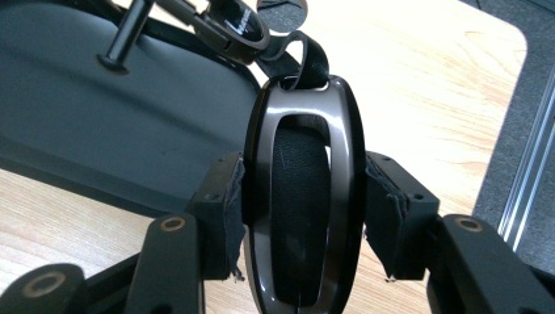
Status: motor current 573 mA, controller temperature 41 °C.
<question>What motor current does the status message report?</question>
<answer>The motor current is 573 mA.</answer>
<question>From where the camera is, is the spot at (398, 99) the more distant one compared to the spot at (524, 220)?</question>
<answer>no</answer>
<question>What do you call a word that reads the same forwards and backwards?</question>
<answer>It is called a palindrome.</answer>
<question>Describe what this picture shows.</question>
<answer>A black robot gripper holds a glossy, dark oval object with a strap at its top, above a light wooden table with a black tray on it.</answer>
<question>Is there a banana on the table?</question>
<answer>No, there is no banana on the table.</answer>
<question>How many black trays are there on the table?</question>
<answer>There is one black tray.</answer>
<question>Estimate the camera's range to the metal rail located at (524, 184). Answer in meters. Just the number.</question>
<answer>0.958</answer>
